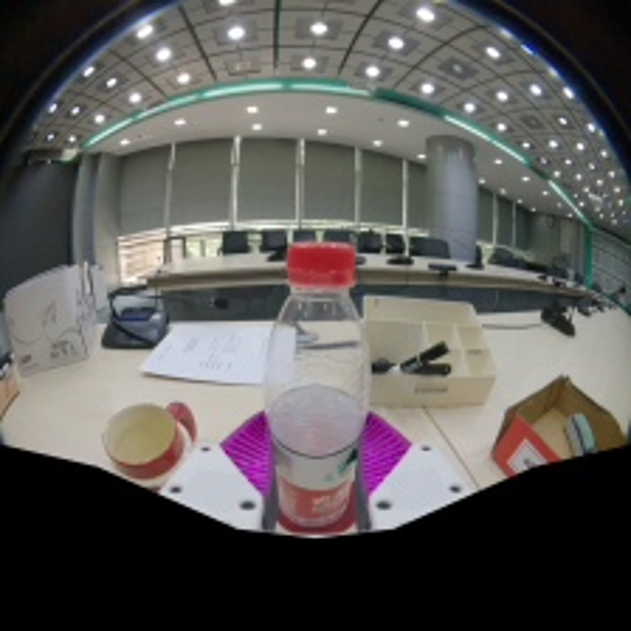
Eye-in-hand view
Relative to the red-and-white cup at (142, 440), where is the white cardboard box at (398, 330) along the camera's left/right, up/down and forward/back axes?
(A) 271 millimetres to the left / 73 millimetres down / 251 millimetres forward (B) 271 millimetres to the right / 73 millimetres up / 251 millimetres forward (C) 271 millimetres to the left / 73 millimetres up / 251 millimetres forward (D) 271 millimetres to the right / 73 millimetres down / 251 millimetres forward
(B)
in the frame, does the red-and-white cup sit left or right of the red plastic cap at (316, 263)?
(A) right (B) left
(B)
Which direction on screen, down or up, brings the red plastic cap at (316, 263) to the red-and-white cup?
(A) down (B) up
(A)
Is the red plastic cap at (316, 263) too wide to fit between gripper fingers opened all the way to 30 millimetres?
(A) Yes (B) No
(B)
With respect to the white cardboard box at (398, 330), where is the red plastic cap at (316, 263) in depth from the camera: closer or farther?
(A) closer (B) farther
(A)
